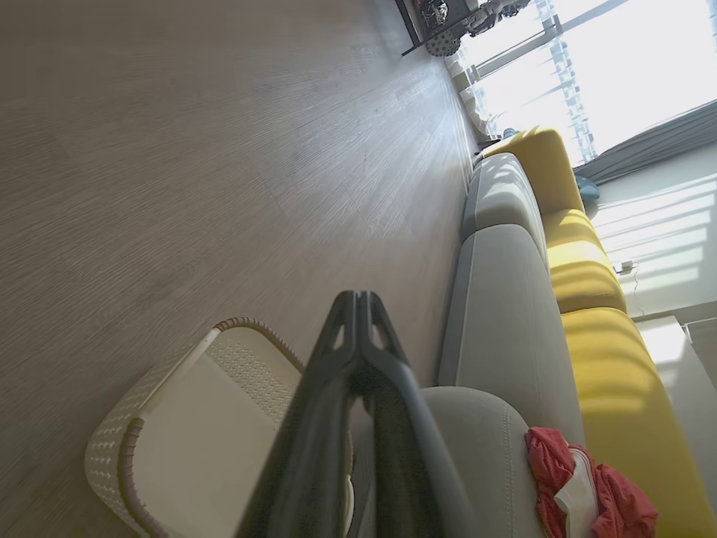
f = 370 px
> farther from camera: the point at 524,285 than the point at 171,56? Write 1 for yes and 0 for no.
1
> What's the additional depth of the point at 639,388 compared with the point at 546,416? Measure in m.
0.47
> What's the z-distance of the point at 428,97 from the camera? Measure in m.
2.31
> In three-dimensional space, how far apart are the point at 428,97 and the point at 546,416? Measure in m.
2.05
> What is the distance between the camera and the point at 481,267? Measure in m.
1.50
> Distance, the point at 639,388 to the point at 481,267? Measure in m.
0.75
> Can you tell how far the point at 667,470 is from the camera? Measure in m.
1.10
